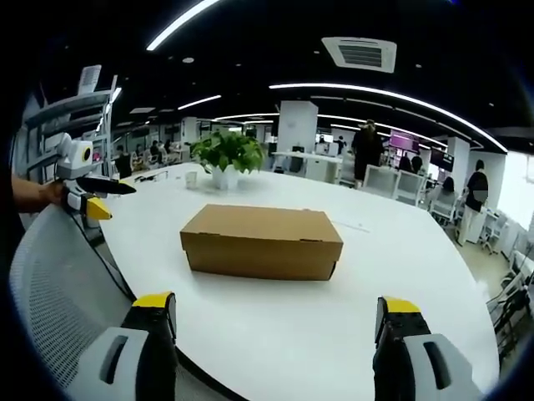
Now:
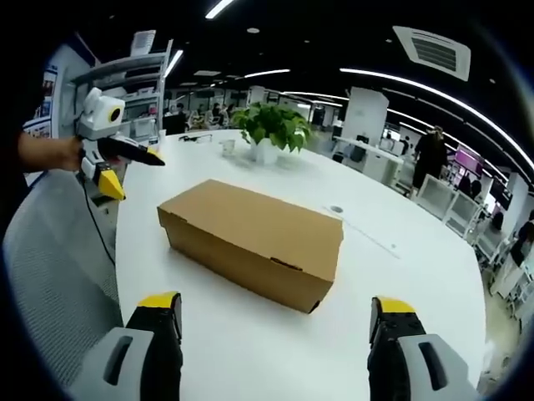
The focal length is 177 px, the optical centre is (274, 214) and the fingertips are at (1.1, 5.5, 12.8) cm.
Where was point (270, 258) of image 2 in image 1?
[299, 240]
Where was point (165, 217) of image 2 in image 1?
[187, 241]
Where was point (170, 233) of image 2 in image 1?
[190, 255]
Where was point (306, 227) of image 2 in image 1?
[305, 219]
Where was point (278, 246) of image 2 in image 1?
[296, 233]
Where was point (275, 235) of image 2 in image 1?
[290, 227]
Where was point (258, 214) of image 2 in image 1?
[268, 219]
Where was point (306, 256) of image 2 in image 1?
[316, 234]
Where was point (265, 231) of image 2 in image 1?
[283, 227]
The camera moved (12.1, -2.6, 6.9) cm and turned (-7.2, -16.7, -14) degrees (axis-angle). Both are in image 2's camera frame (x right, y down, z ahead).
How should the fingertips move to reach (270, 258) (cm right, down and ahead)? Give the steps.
Match in image 1: (299, 240)
Lens distortion: small
Without the rotation = (299, 240) rotated by (7.2, 16.7, 14) degrees = (349, 231)
Shift in x = 349 − 270 = 79 px
Pixels from centre = 349 − 274 = 75 px
Depth = (focal length × move right − pixels from centre × move ahead) ÷ shift = (177 × 12.1 − 75 × 6.9) ÷ 79 = (2141.7 − 517.5) ÷ 79 = 1624.2 ÷ 79 = 20.6 cm
Right of the camera = (x − centre x) × depth ÷ focal length = (270 − 274) × 20.6 ÷ 177 = -0.5 cm
Down from the camera = (y − centre y) × depth ÷ focal length = (258 − 214) × 20.6 ÷ 177 = 5.1 cm
Offset = (right, down, depth) − fingertips = (-0.5, 5.1, 20.6) − (1.1, 5.5, 12.8) = (-1.6, -0.4, 7.8) cm
If I closed now, would that point be between the fingertips? no
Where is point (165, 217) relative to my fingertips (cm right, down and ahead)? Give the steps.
Match in image 1: (187, 241)
Lens distortion: too large to triangulate
Estimated depth ≈ 25.8 cm
Right of the camera ≈ -18.5 cm
Down from the camera ≈ 0.5 cm
Offset = (right, down, depth) − fingertips = (-18.5, 0.5, 25.8) − (1.1, 5.5, 12.8) = (-19.6, -5.0, 13.0) cm
If I closed now, would that point be between the fingertips? no
